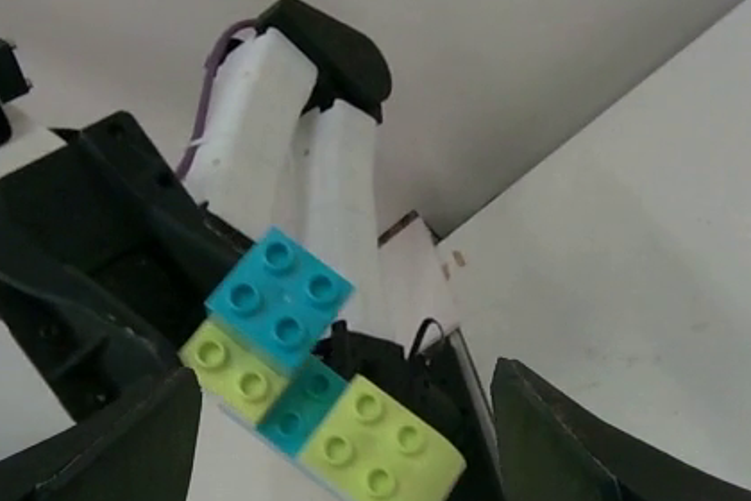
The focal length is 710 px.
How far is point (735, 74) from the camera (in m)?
0.585
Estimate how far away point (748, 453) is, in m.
0.399
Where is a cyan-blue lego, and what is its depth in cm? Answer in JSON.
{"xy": [281, 297], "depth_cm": 20.3}
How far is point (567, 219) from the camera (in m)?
0.625
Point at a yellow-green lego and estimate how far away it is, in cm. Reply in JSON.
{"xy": [372, 450], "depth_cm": 21.3}
